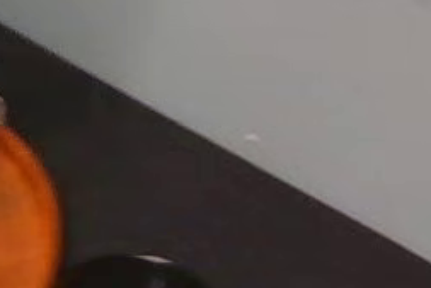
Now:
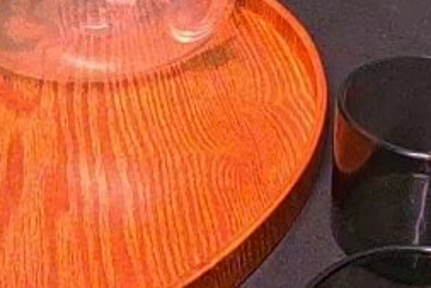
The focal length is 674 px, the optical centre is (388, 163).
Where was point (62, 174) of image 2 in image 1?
out of view
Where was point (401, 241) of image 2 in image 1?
out of view
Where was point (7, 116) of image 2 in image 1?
out of view
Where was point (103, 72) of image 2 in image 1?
out of view
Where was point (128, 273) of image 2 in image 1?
out of view
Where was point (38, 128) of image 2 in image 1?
out of view
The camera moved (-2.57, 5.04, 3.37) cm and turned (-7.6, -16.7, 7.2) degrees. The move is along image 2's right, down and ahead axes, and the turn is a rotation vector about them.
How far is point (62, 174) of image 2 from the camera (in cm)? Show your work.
In image 1: out of view, so can't triangulate
Depth by eye ≈ 27.4 cm
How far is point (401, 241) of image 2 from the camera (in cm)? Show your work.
In image 1: out of view, so can't triangulate
Depth by eye ≈ 24.3 cm
